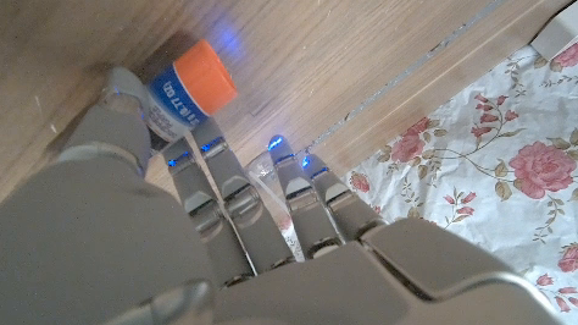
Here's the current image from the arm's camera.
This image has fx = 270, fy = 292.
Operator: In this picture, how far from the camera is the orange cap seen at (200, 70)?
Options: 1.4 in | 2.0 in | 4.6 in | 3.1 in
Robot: 4.6 in
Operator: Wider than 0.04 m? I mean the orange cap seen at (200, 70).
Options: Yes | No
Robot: No
